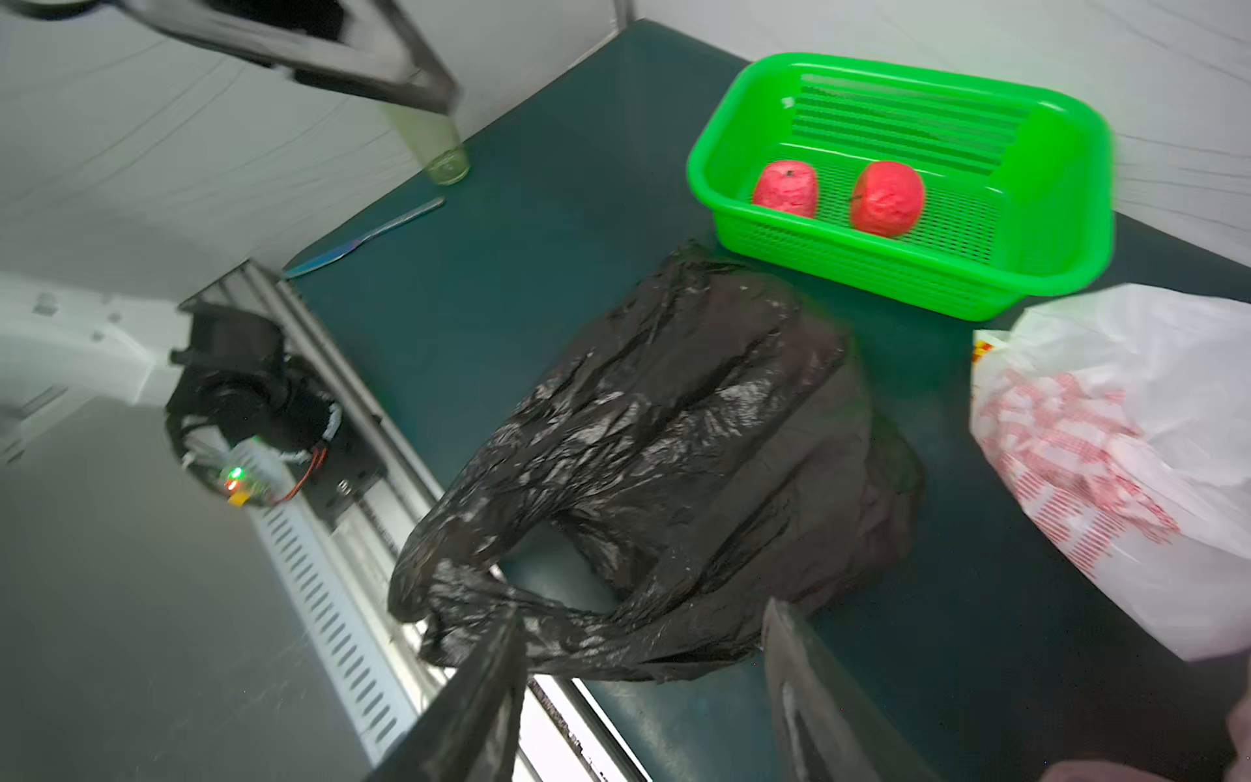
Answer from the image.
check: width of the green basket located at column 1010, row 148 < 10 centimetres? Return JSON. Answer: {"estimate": false}
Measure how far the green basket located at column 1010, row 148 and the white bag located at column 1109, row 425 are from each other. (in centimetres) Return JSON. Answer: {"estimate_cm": 33.4}
